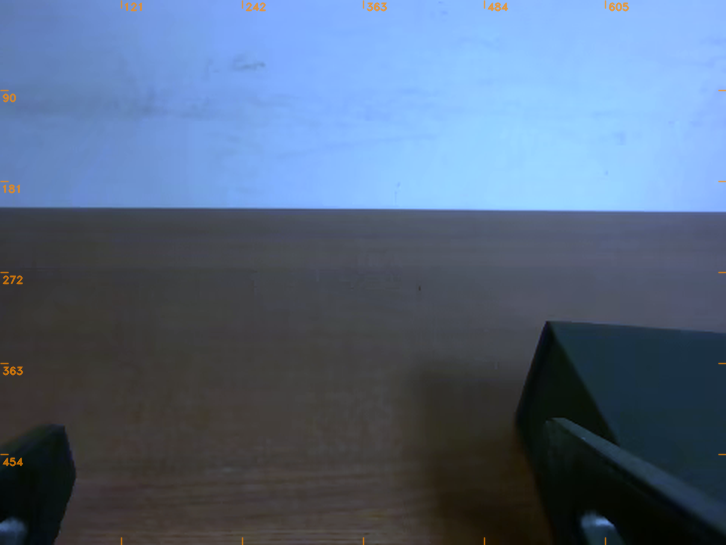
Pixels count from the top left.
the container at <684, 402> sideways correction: 7.0 in to the right
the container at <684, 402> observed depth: 9.0 in
